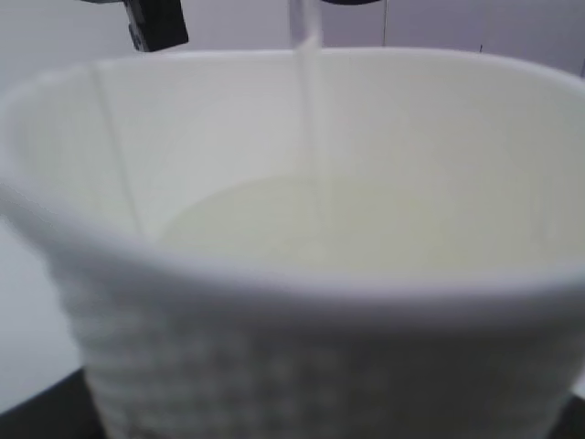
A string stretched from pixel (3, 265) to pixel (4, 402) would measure 0.173 m.
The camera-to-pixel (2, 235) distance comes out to 0.476 m.
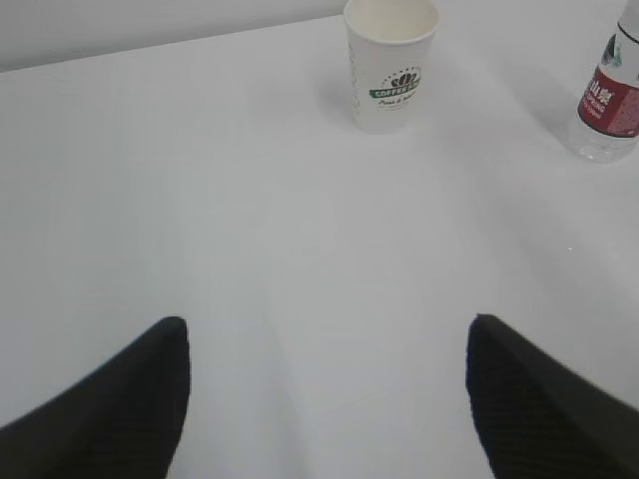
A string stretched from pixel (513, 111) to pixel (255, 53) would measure 0.314 m.
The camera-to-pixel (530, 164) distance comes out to 0.492 m.
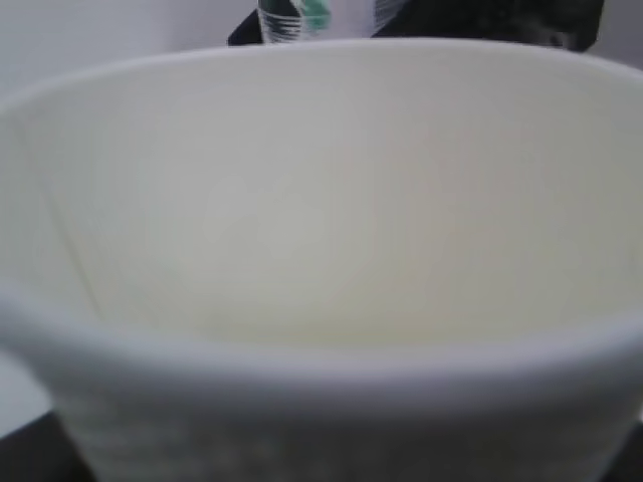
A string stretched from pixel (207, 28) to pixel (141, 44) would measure 0.091 m.
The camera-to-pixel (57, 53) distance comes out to 0.516 m.
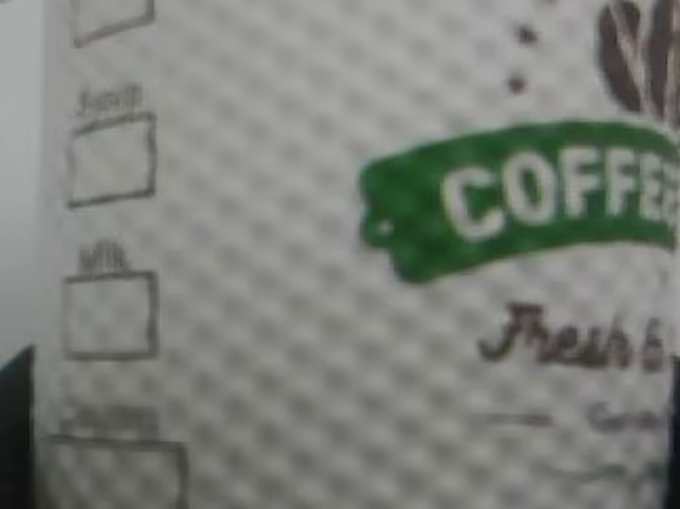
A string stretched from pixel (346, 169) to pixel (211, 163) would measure 0.010 m.
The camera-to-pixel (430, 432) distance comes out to 0.076 m.
